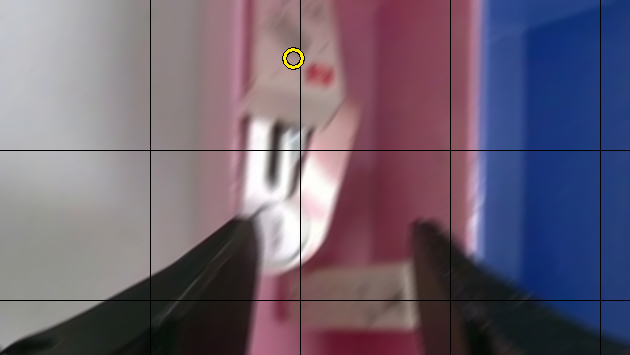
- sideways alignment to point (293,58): left by 0.5 in
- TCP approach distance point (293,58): 2.5 in
